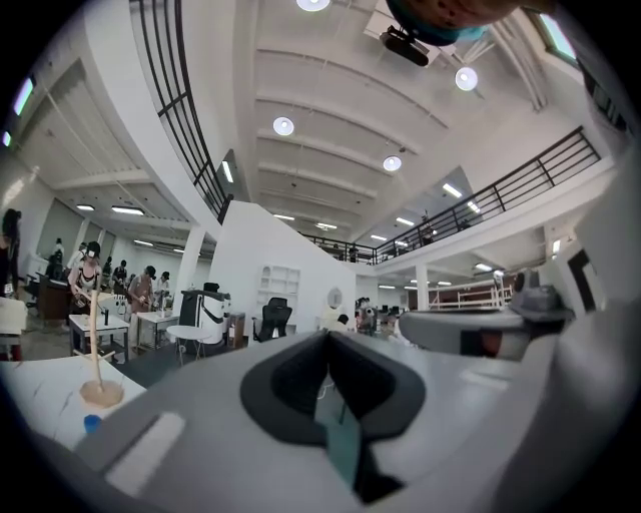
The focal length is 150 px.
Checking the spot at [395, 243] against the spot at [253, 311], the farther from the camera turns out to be the spot at [395, 243].
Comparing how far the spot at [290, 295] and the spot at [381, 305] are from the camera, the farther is the spot at [381, 305].
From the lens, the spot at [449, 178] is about 4.33 metres away.
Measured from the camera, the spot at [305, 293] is 3.92 metres away.
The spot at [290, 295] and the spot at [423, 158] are 6.19 metres apart.
